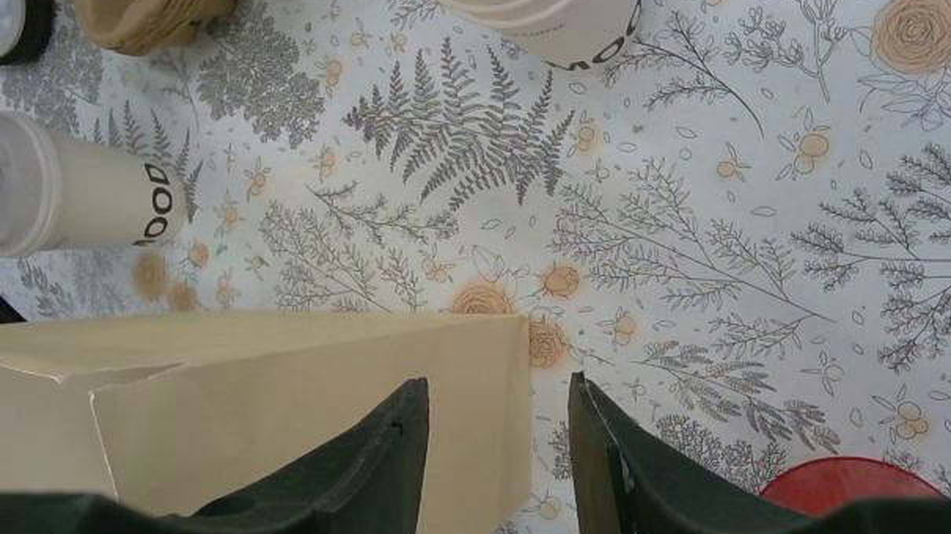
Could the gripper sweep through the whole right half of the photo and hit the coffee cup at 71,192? No
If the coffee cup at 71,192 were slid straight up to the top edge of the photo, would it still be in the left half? Yes
